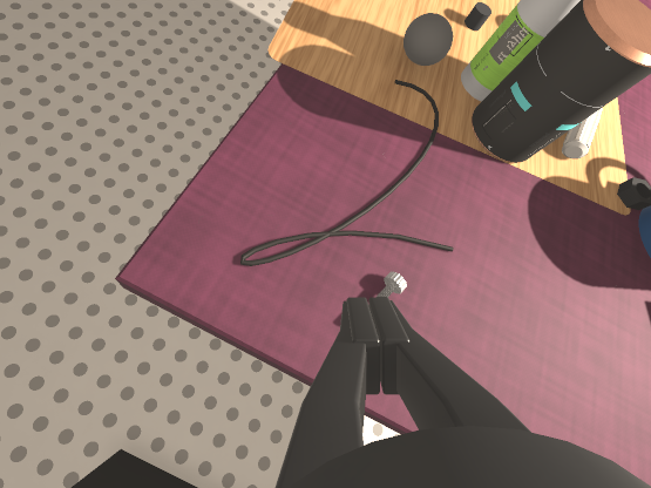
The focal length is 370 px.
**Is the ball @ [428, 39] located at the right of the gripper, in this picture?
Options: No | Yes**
Yes

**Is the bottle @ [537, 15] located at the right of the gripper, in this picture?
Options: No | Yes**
Yes

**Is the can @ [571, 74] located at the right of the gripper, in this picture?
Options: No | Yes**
Yes

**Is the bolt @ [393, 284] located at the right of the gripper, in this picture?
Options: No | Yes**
Yes

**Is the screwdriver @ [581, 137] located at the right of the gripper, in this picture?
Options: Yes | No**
Yes

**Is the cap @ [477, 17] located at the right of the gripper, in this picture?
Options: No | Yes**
Yes

